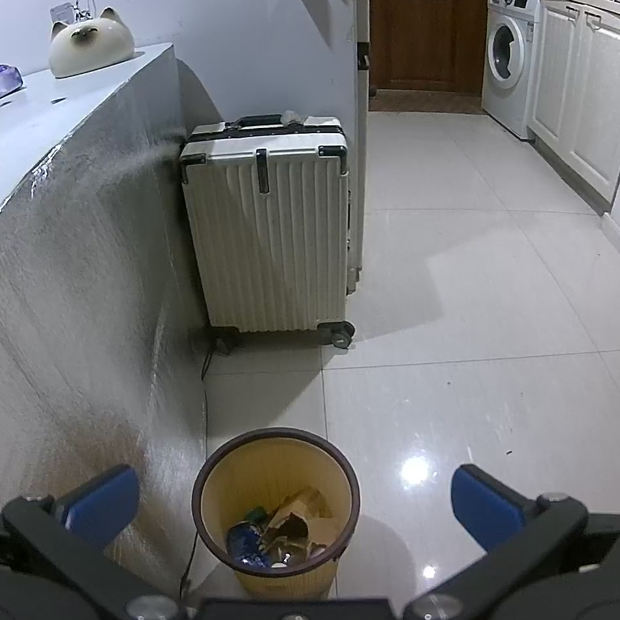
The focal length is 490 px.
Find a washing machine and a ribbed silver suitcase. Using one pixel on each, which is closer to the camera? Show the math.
Washing machine: pixel (510, 59), depth ≈ 213.1 cm
Ribbed silver suitcase: pixel (263, 185), depth ≈ 94.0 cm
Comparison: 94.0 < 213.1
Closer: ribbed silver suitcase
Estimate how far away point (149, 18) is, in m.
0.862
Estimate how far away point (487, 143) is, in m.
2.283
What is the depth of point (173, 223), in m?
0.920
